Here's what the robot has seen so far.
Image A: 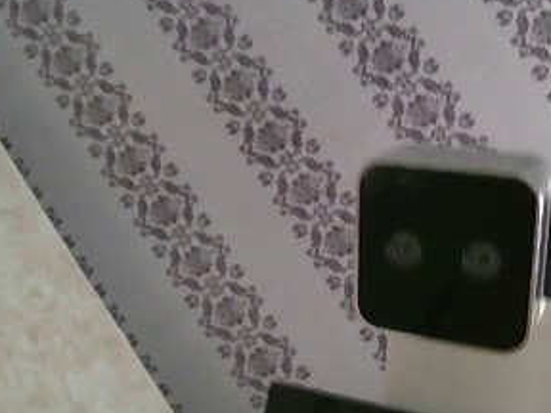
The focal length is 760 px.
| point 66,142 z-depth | 78.7 cm |
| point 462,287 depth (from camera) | 16.5 cm |
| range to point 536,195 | 15.3 cm |
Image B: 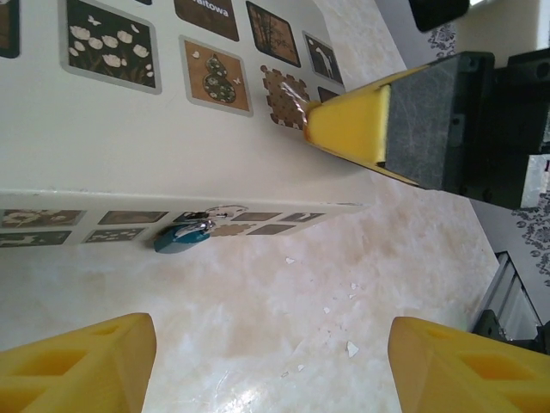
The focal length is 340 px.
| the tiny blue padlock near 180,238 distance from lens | 18.6 cm |
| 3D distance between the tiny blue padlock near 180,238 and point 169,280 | 3.9 cm |
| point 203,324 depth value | 21.4 cm |
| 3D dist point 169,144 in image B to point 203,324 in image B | 12.4 cm |
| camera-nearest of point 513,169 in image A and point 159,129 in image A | point 513,169 in image A |
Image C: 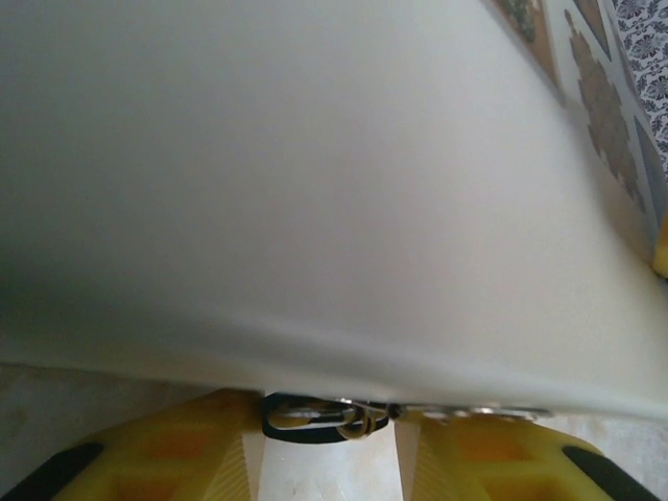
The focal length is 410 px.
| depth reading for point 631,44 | 55.3 cm |
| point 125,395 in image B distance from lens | 7.7 cm |
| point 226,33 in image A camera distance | 73.7 cm |
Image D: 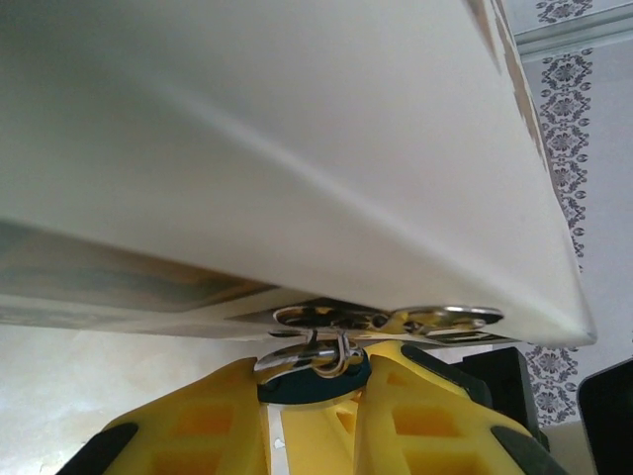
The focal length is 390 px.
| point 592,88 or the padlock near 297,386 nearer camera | the padlock near 297,386 |
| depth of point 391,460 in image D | 5.4 cm |
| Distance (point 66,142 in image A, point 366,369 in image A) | 37.7 cm |
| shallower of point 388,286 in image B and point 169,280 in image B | point 169,280 in image B |
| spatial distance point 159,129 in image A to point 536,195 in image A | 63.6 cm |
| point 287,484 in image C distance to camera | 10.9 cm |
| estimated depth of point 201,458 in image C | 6.1 cm |
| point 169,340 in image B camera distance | 19.8 cm |
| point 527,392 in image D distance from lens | 14.9 cm |
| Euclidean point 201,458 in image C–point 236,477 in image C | 0.6 cm |
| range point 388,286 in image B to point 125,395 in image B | 32.8 cm |
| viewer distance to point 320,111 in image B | 15.9 cm |
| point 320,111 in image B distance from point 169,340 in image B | 15.3 cm |
